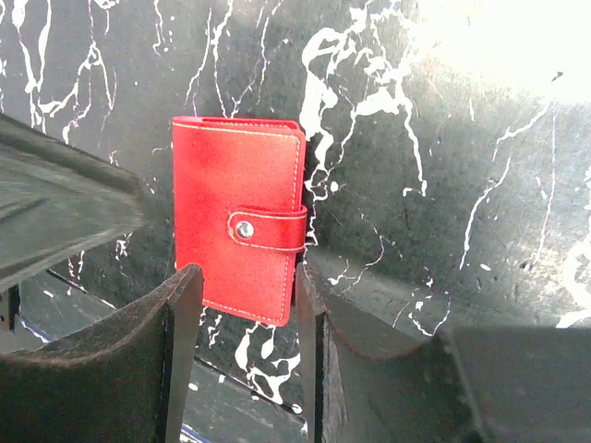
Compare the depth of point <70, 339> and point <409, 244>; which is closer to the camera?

Point <70, 339>

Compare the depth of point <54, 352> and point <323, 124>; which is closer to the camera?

Point <54, 352>

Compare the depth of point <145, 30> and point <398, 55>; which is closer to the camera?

Point <398, 55>

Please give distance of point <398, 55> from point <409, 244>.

Approximately 87 mm

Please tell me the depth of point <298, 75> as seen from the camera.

Approximately 199 mm

